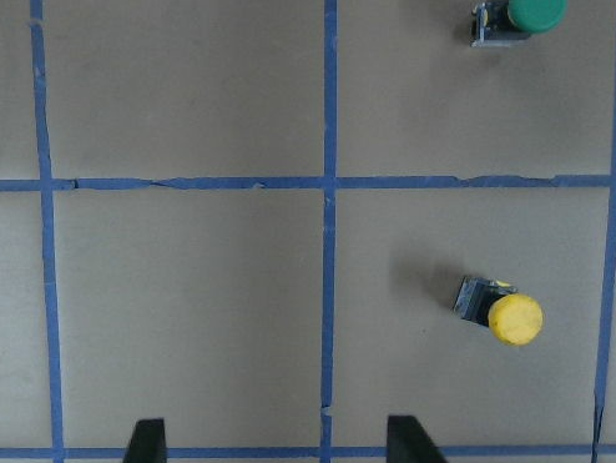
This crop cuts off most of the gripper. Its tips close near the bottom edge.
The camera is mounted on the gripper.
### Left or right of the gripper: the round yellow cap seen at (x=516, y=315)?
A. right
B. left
A.

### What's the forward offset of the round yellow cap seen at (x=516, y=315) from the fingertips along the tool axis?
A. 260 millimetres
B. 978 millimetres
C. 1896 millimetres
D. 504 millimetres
A.

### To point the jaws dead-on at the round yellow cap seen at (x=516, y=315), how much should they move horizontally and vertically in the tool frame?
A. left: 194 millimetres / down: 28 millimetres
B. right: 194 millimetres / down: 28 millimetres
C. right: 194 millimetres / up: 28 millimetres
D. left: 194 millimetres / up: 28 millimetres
B.

